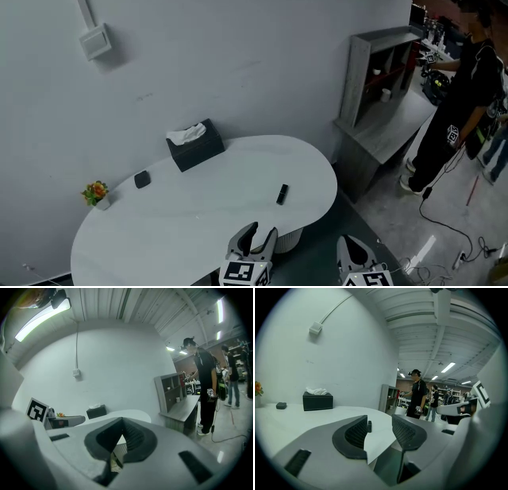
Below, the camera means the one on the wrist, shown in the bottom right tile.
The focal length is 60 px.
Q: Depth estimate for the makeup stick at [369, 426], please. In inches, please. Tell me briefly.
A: The range from the camera to the makeup stick at [369, 426] is 9.9 in.
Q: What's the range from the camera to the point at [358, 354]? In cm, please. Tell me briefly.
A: The camera sees the point at [358, 354] at a depth of 60.0 cm.
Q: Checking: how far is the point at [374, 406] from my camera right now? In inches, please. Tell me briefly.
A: The point at [374, 406] appears at a camera distance of 39.4 in.
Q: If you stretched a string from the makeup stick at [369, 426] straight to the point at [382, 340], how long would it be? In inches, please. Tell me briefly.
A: The straight-line distance between the makeup stick at [369, 426] and the point at [382, 340] is 49.9 in.
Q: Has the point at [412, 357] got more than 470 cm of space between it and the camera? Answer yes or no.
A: No.
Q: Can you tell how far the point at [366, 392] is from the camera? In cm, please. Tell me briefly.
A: The distance between the lens and the point at [366, 392] is 78.7 cm.
